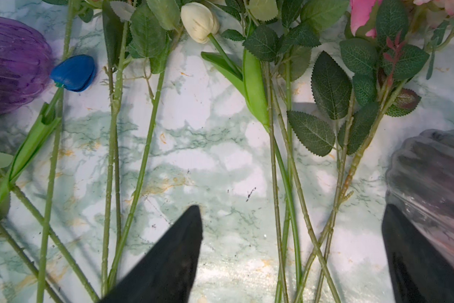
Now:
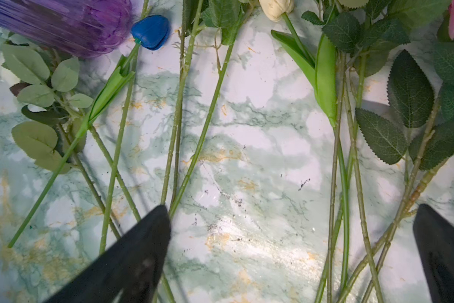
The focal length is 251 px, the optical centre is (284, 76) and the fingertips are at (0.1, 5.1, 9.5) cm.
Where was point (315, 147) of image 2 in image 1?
[257, 156]
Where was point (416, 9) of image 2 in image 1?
[321, 14]
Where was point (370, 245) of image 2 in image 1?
[315, 236]
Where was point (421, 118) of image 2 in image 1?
[344, 109]
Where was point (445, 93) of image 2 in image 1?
[356, 83]
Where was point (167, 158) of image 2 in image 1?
[106, 201]
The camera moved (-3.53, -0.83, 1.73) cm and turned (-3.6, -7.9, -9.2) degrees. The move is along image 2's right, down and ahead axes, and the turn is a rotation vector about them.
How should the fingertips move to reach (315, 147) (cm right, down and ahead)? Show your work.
In image 1: (257, 156)
Lens distortion: small
With the camera's turn undone = (257, 156) rotated by (3.6, 7.9, 9.2) degrees = (281, 136)
Disparity in x = 281 - 315 = -34 px
Pixels from centre = 281 - 284 = -3 px
Depth = (focal length * move right - pixels from centre * move ahead) / disparity = (251 * (-3.53) - (-3) * 1.73) / (-34) = (-886.03 - (-5.19)) / (-34) = -880.84 / (-34) = 25.9 cm
Right of the camera ≈ 3.2 cm
Down from the camera ≈ 6.9 cm
From the fingertips = (right, down, depth) - fingertips = (3.2, 6.9, 25.9) - (0.1, 5.1, 9.5) = (3.1, 1.8, 16.4) cm
Would the fingertips close on that exact spot? no
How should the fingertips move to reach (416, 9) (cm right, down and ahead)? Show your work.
In image 1: (321, 14)
Lens distortion: small
With the camera's turn undone = (321, 14) rotated by (3.6, 7.9, 9.2) degrees = (370, 5)
Disparity in x = 370 - 416 = -46 px
Pixels from centre = 370 - 284 = 86 px
Depth = (focal length * move right - pixels from centre * move ahead) / disparity = (251 * (-3.53) - 86 * 1.73) / (-46) = (-886.03 - 148.78) / (-46) = -1034.81 / (-46) = 22.5 cm
Right of the camera ≈ 11.7 cm
Down from the camera ≈ -5.6 cm
From the fingertips = (right, down, depth) - fingertips = (11.7, -5.6, 22.5) - (0.1, 5.1, 9.5) = (11.6, -10.7, 13.0) cm
Would the fingertips close on that exact spot? no
